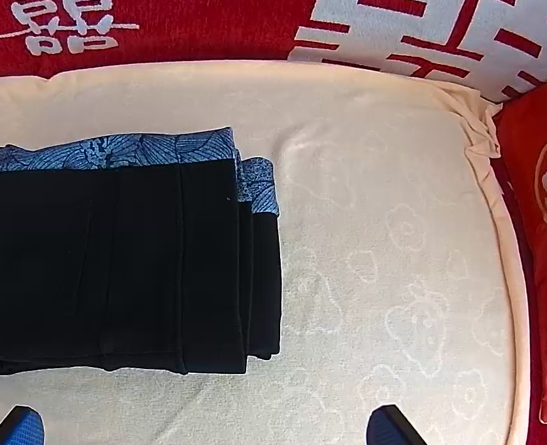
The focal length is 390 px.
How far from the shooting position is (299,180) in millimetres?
400

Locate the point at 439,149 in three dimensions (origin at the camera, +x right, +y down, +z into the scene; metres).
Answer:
(0.207, -0.096, 0.445)

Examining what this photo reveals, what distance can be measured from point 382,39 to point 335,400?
40.6cm

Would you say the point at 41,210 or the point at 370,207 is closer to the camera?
the point at 41,210

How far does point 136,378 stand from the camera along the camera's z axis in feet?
0.99

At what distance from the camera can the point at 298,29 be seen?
0.42m

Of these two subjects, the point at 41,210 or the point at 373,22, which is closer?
the point at 41,210

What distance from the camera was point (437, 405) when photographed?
0.32m

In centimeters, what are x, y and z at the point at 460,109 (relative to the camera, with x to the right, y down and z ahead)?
(26.2, -16.5, 48.1)

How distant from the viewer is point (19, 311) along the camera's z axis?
9.88 inches

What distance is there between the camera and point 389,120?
17.75 inches

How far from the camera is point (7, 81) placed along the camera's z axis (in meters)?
0.44

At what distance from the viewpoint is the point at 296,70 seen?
1.524 feet

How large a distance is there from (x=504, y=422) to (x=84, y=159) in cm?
49.8

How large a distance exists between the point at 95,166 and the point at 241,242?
146mm

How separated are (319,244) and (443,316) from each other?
0.15m

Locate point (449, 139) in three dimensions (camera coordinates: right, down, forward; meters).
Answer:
(0.230, -0.115, 0.458)

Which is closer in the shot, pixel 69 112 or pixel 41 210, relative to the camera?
pixel 41 210

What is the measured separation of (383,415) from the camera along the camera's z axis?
3.87 inches

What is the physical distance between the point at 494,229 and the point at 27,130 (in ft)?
1.91

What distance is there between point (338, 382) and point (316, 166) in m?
0.22
